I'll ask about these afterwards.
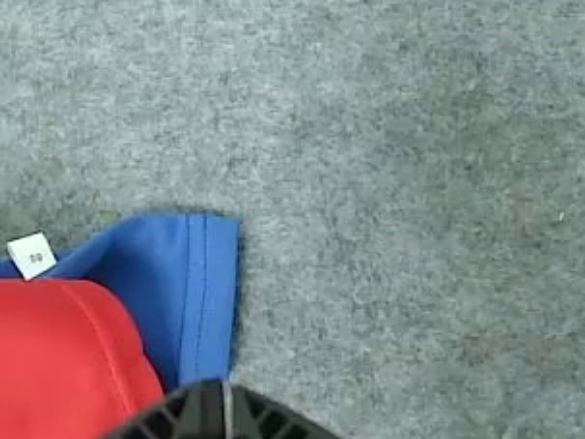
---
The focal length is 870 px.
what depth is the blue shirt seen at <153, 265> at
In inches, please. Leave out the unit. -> 12.4
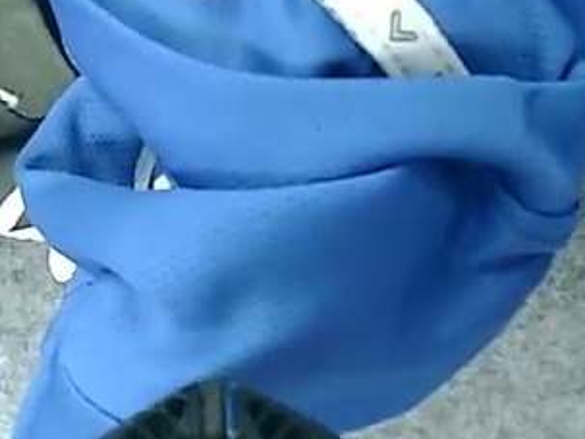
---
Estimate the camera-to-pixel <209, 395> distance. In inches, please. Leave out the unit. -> 4.6
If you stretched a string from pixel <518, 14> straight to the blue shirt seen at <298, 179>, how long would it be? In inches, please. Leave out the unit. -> 1.6
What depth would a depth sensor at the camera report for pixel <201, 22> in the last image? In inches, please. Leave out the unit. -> 5.1
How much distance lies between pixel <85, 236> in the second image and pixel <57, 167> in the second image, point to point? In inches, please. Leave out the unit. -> 1.1
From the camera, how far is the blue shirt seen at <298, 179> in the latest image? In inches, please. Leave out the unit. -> 4.7
